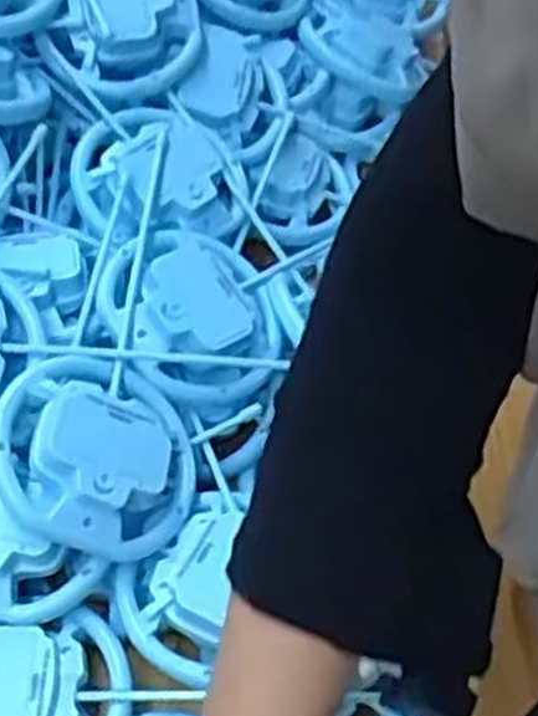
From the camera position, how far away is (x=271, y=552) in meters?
0.37

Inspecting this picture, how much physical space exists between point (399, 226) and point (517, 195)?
2.82 inches

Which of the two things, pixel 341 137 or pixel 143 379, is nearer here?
pixel 143 379

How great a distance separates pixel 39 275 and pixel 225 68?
207 millimetres

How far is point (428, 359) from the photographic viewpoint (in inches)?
14.72

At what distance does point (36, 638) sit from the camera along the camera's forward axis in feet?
1.45

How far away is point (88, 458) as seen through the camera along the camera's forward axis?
1.462 ft

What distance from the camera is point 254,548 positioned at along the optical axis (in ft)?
1.22

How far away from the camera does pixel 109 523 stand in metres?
0.45

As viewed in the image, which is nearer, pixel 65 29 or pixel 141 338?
pixel 141 338

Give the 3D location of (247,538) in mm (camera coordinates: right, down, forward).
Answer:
(-8, 69, 373)

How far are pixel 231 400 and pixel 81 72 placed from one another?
23.1cm

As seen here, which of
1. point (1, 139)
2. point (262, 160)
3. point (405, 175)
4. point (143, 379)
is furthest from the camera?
point (262, 160)

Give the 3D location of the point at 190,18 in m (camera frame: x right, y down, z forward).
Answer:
(-0.049, -0.206, 0.631)

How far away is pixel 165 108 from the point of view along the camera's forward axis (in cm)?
62.6

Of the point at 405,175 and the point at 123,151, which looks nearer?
the point at 405,175

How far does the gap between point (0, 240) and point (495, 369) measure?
29.5cm

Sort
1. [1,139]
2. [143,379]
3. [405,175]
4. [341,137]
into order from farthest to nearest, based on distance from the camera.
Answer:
[341,137] → [1,139] → [143,379] → [405,175]

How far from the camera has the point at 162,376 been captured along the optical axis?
1.682ft

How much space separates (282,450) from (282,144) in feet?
1.09

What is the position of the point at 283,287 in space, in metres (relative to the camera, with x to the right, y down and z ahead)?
(0.008, -0.039, 0.572)

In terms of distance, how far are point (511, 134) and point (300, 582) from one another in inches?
6.80

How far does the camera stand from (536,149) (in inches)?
11.34
